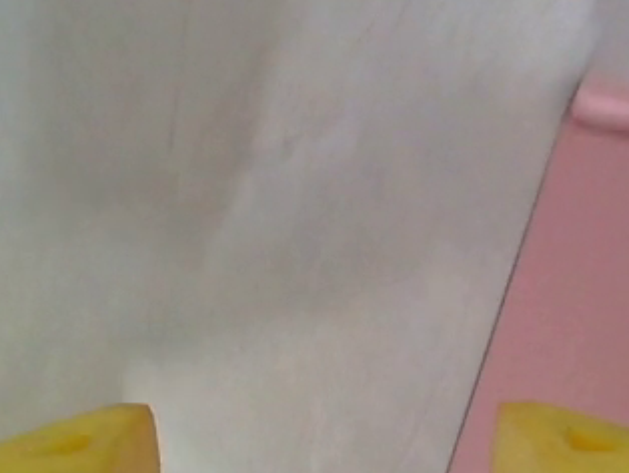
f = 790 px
how far between point (85, 341) and point (411, 413)
Report lengths in m.
0.054 metres.
From where this photo was taken, how far away is point (29, 219), in m?
0.092 metres.
Can you estimate how far point (353, 207) is from point (29, 219), in m?
0.044 metres.
Find the distance between point (197, 27) and the camera. Report lengths in m.
0.095 metres.
Estimate how far from the lens point (85, 341) is. Report lengths in m.
0.100 metres.
Quick check: how far is point (189, 165) from point (409, 291), in m?
0.041 metres.
How far from the camera would you say point (189, 165) is, in m?
0.099 metres.
